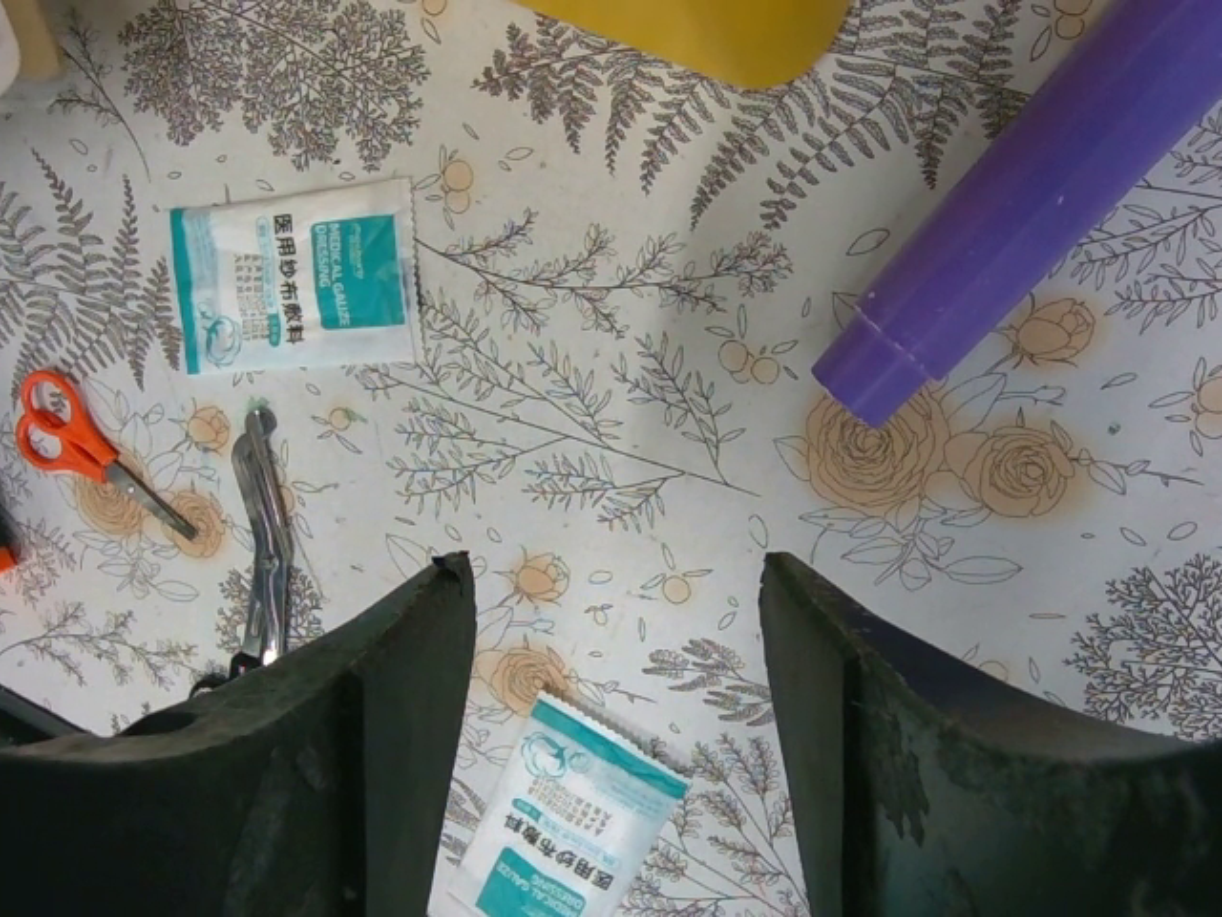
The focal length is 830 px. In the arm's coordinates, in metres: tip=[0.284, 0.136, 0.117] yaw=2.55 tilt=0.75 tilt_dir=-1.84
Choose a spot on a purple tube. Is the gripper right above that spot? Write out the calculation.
Purple tube: pixel (1167, 52)
Where the gripper would land: (725, 467)
Error right in the picture ~ 0.102 m
Error up in the picture ~ 0.102 m
Picture right, in the arm's axes = (cos(yaw), sin(yaw)) = (cos(2.55), sin(2.55)) = (-0.830, 0.558)
Picture up, in the arm's axes = (-sin(yaw), cos(yaw)) = (-0.558, -0.830)
Move = error right * picture right + error up * picture up = 0.102 * (-0.830, 0.558) + 0.102 * (-0.558, -0.830) = (-0.142, -0.028) m
New position = tip + move = (0.284, 0.136) + (-0.142, -0.028) = (0.142, 0.108) m
Length of the move = sqrt((-0.142)**2 + (-0.028)**2) = 0.145 m
Lined up (within 0.02 m)? 0.145 >= 0.02, so no
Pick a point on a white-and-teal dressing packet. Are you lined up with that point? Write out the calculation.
White-and-teal dressing packet: pixel (294, 266)
Where the gripper would land: (725, 467)
Error right in the picture ~ -0.149 m
Error up in the picture ~ 0.065 m
Picture right, in the arm's axes = (cos(yaw), sin(yaw)) = (cos(2.55), sin(2.55)) = (-0.830, 0.558)
Picture up, in the arm's axes = (-sin(yaw), cos(yaw)) = (-0.558, -0.830)
Move = error right * picture right + error up * picture up = -0.149 * (-0.830, 0.558) + 0.065 * (-0.558, -0.830) = (0.087, -0.137) m
New position = tip + move = (0.284, 0.136) + (0.087, -0.137) = (0.371, -0.001) m
Length of the move = sqrt(0.087**2 + (-0.137)**2) = 0.162 m
Lined up (within 0.02 m)? 0.162 >= 0.02, so no
